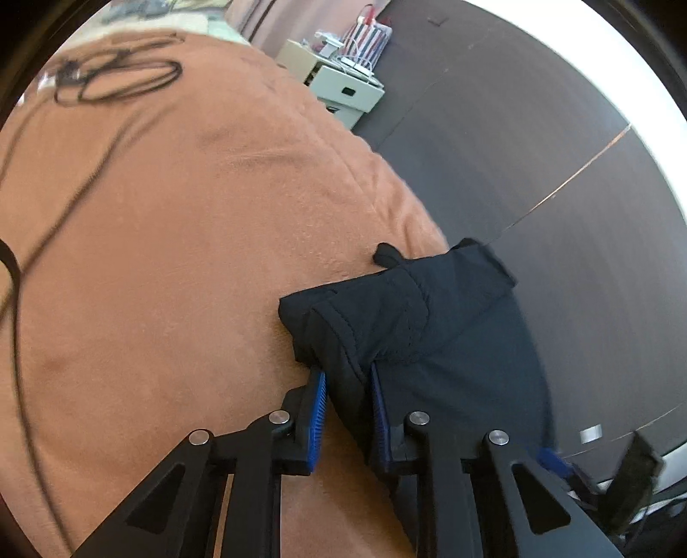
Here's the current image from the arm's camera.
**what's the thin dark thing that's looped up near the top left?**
it looks like a coiled black cable.

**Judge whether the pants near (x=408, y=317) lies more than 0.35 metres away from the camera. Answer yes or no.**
No

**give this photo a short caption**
gripper reaching for dark fabric

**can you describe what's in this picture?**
a black two-fingered gripper is at a piece of dark clothing hanging over the edge of a soft, orange-brown covered surface, with a cable on top, a grey floor beside it and a small pale drawer unit in the background.

